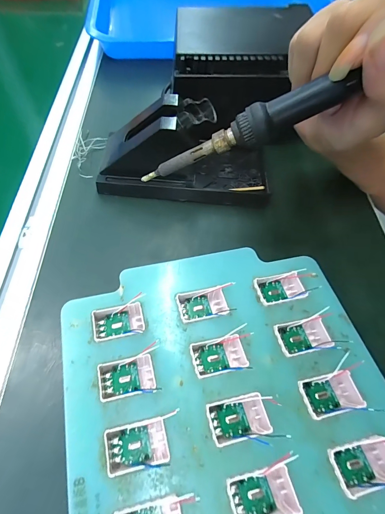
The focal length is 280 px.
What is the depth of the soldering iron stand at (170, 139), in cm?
24.8
